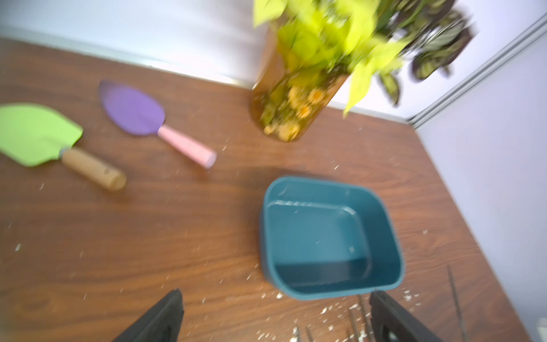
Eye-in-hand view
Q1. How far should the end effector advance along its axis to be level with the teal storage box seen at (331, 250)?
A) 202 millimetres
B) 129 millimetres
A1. A

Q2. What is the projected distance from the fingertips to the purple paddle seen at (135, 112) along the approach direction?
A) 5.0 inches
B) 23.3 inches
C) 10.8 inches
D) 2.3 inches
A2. C

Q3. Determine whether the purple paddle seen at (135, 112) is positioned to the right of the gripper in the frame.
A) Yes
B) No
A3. B

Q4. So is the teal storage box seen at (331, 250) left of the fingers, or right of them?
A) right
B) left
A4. A

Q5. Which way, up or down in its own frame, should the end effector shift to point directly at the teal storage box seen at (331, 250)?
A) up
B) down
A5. B

